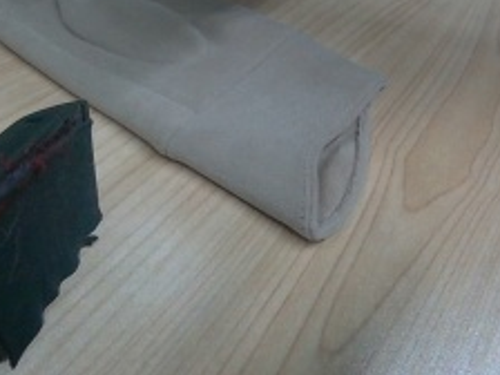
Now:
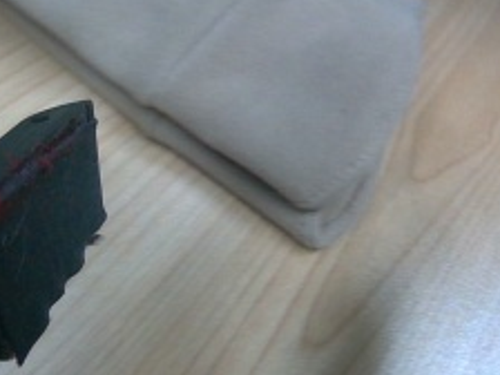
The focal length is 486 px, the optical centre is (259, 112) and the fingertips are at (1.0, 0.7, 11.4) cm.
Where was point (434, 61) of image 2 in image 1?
[417, 109]
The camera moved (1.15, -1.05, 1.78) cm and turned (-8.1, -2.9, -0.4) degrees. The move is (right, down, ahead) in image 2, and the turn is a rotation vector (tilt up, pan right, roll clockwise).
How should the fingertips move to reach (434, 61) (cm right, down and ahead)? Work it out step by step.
Same point in image 1: (417, 109)
Lens distortion: small
Without the rotation = (417, 109) rotated by (8.1, 2.9, 0.4) degrees = (447, 40)
Parallax in y = 40 - 61 = -21 px
Pixels from centre = 40 - 112 = -72 px
Depth = (focal length * move down - pixels from centre * move ahead) / parallax = (486 * (-1.05) - (-72) * 1.78) / (-21) = (-510.3 - (-128.16)) / (-21) = -382.14 / (-21) = 18.2 cm
Right of the camera = (x - centre x) * depth / focal length = (434 - 259) * 18.2 / 486 = 6.6 cm
Down from the camera = (y - centre y) * depth / focal length = (61 - 112) * 18.2 / 486 = -1.9 cm
Offset = (right, down, depth) - fingertips = (6.6, -1.9, 18.2) - (1.0, 0.7, 11.4) = (5.6, -2.6, 6.8) cm
Is that point where the fingertips would close? no
